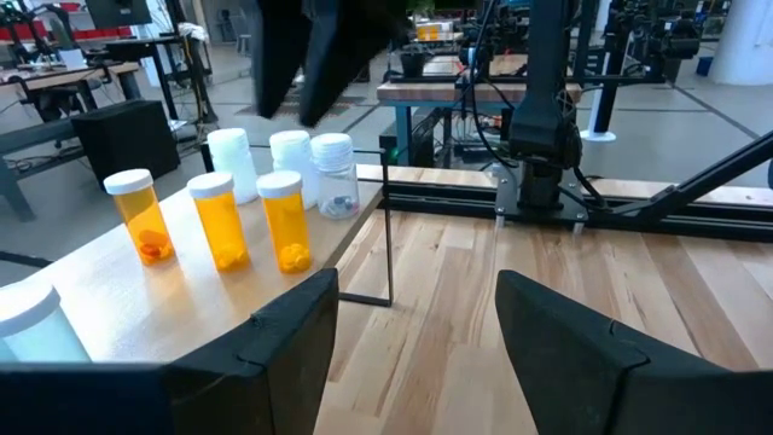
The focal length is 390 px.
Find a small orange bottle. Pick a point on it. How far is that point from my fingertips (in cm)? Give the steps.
Where the fingertips would meet: at (425, 289), depth ≈ 11.0 cm
Small orange bottle: at (129, 183), depth ≈ 24.3 cm
Forward = object depth - fingertip depth = 24.3 - 11.0 = 13.3 cm
Right of the fingertips ≈ -17.3 cm
Down from the fingertips ≈ -4.3 cm
Total distance = √(forward² + right² + down²) = √(13.3² + (-17.3)² + (-4.3)²) = 22.2 cm
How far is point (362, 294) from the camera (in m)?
0.458
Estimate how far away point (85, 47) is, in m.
3.227
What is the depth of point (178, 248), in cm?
28.7
